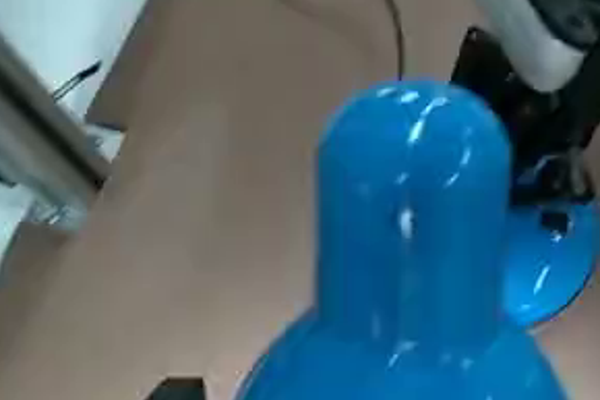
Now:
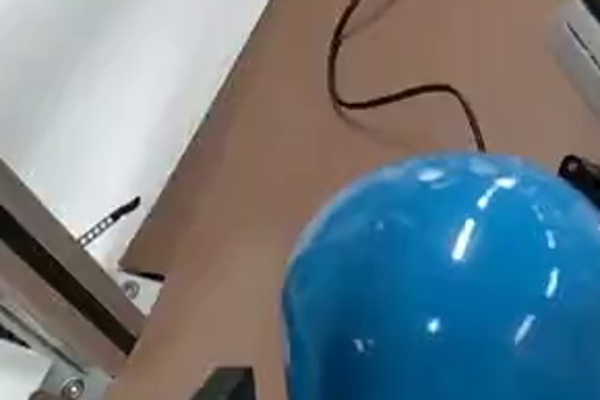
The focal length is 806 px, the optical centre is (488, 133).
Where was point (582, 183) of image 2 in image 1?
[475, 48]
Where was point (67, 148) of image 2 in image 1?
[26, 18]
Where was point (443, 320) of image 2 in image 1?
moved
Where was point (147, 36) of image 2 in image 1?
out of view
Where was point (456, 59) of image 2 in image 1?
out of view
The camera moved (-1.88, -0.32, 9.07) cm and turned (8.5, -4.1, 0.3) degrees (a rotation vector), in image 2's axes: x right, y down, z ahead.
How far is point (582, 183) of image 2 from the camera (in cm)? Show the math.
In image 1: (475, 48)
Lens distortion: small
Corrected for the turn = (475, 48) rotated by (-8.5, 4.1, -0.3) degrees = (533, 168)
Disparity in x = 533 − 582 = -49 px
Pixels from centre = 533 − 488 = 45 px
Depth = (focal length × move right − pixels from centre × move ahead) / disparity = (806 × (-1.88) − 45 × 9.07) / (-49) = (-1515.28 − 408.15) / (-49) = -1923.43 / (-49) = 39.3 cm
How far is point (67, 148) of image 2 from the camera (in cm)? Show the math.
In image 1: (26, 18)
Lens distortion: small
Corrected for the turn = (26, 18) rotated by (-8.5, 4.1, -0.3) degrees = (103, 143)
Disparity in x = 103 − 67 = 36 px
Pixels from centre = 103 − 488 = -385 px
Depth = (focal length × move right − pixels from centre × move ahead) / disparity = (806 × (-1.88) − (-385) × 9.07) / 36 = (-1515.28 − (-3491.95)) / 36 = 1976.67 / 36 = 54.9 cm
